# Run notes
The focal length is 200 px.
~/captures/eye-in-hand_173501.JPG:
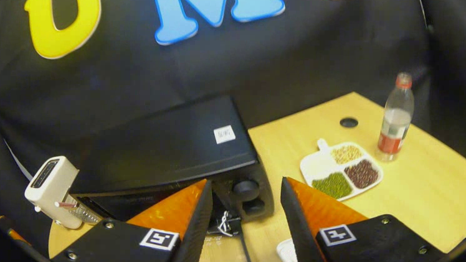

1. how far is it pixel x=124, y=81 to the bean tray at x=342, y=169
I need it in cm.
56.9 centimetres
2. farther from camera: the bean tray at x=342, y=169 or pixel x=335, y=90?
Pixel x=335, y=90
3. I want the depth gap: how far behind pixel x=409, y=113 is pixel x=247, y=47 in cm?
19.8 centimetres
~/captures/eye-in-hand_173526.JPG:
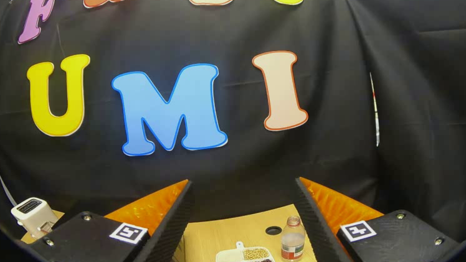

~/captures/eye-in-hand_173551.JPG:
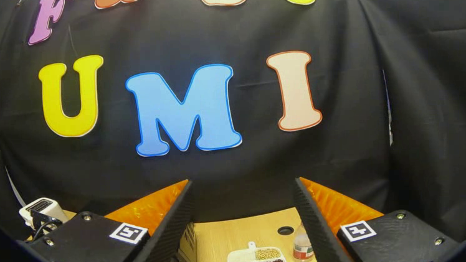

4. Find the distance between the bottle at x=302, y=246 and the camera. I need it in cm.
37.9 centimetres
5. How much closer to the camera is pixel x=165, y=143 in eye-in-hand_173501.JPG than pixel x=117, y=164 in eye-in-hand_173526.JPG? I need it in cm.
25.0 centimetres
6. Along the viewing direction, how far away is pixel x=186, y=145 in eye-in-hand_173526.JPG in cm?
61.9 centimetres
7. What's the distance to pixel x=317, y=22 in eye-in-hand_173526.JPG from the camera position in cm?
64.3 centimetres
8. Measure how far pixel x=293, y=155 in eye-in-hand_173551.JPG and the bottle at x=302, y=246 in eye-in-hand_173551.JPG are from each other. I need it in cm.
37.8 centimetres
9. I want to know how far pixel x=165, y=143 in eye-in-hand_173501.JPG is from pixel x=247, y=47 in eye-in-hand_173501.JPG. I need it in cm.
33.1 centimetres
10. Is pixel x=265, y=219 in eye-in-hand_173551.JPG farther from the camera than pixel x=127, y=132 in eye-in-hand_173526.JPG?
Yes
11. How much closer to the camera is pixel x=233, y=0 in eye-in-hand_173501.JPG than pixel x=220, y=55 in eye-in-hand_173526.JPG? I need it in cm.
21.8 centimetres
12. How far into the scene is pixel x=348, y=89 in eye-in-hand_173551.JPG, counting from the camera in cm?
65.5 centimetres
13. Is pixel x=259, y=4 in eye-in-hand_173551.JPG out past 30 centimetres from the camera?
Yes
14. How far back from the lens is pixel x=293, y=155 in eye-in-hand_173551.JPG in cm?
68.4 centimetres
